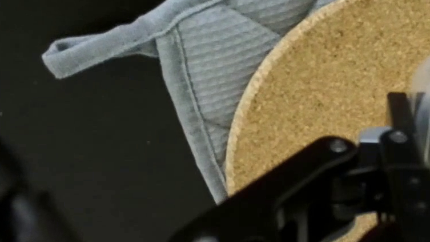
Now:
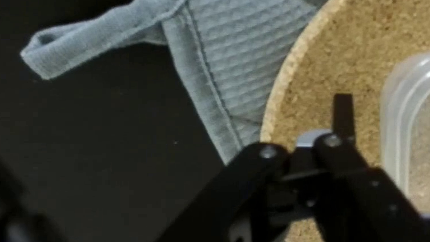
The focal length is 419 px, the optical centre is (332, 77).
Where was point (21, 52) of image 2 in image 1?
[43, 55]
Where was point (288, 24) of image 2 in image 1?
[256, 47]
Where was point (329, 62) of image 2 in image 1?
[288, 79]
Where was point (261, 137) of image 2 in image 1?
[229, 138]
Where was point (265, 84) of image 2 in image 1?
[235, 95]
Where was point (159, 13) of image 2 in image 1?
[154, 32]
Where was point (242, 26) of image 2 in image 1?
[220, 46]
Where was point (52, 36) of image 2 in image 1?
[68, 45]
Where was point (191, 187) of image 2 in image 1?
[165, 181]
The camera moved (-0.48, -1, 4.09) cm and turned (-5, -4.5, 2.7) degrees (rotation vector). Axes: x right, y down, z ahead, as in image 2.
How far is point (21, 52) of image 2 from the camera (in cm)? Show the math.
Match in image 1: (43, 55)
Lens distortion: small
With the camera's turn undone = (43, 55) rotated by (5, 4.5, -2.7) degrees = (86, 32)
Shift in x = 86 - 21 = 65 px
Pixels from centre = 86 - 332 = -246 px
Depth = (focal length · move right - pixels from centre · move ahead) / shift = (419 · (-0.48) - (-246) · 4.09) / 65 = (-201.12 - (-1006.14)) / 65 = 805.02 / 65 = 12.4 cm
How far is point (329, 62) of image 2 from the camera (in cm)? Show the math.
Match in image 1: (288, 79)
Lens distortion: small
With the camera's turn undone = (288, 79) rotated by (5, 4.5, -2.7) degrees = (320, 44)
Shift in y = 44 - 62 = -18 px
Pixels from centre = 44 - 77 = -33 px
Depth = (focal length · move down - pixels from centre · move ahead) / shift = (419 · (-1) - (-33) · 4.09) / (-18) = (-419 - (-134.97)) / (-18) = -284.03 / (-18) = 15.8 cm
